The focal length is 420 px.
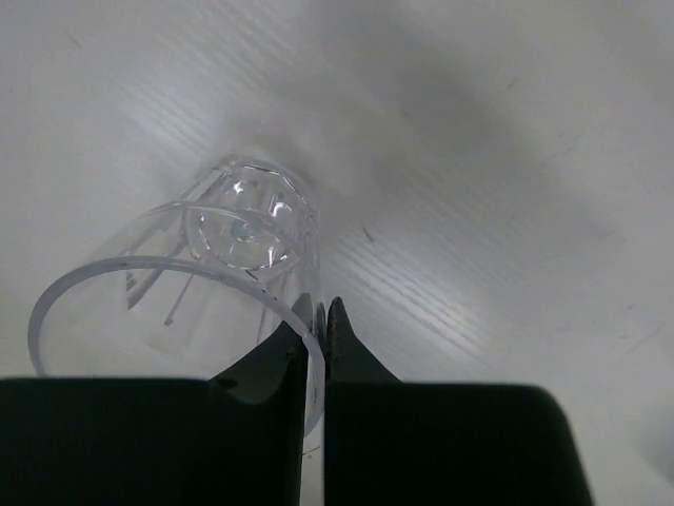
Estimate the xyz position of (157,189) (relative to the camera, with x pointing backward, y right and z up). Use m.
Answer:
(-0.191, -0.083, 0.031)

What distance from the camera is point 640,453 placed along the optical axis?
29.2 centimetres

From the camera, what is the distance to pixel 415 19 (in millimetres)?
152

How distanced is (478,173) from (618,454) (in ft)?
0.827

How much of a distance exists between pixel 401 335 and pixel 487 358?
2.17 inches

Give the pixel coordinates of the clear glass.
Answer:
(201,265)

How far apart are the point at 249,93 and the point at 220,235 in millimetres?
65

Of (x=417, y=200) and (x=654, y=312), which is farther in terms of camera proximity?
(x=654, y=312)

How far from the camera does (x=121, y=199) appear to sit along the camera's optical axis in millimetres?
195

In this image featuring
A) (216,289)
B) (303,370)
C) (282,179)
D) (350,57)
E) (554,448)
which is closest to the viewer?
(554,448)

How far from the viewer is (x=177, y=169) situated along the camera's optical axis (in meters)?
0.186

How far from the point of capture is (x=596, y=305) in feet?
0.727

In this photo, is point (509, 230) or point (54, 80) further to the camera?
point (509, 230)

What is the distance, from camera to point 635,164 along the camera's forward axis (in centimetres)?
17.9

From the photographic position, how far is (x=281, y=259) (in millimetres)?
202

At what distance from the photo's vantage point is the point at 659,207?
0.190 metres

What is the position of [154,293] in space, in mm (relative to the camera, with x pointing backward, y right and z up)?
(-215, -95, -19)

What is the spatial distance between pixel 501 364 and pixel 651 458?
0.514 ft
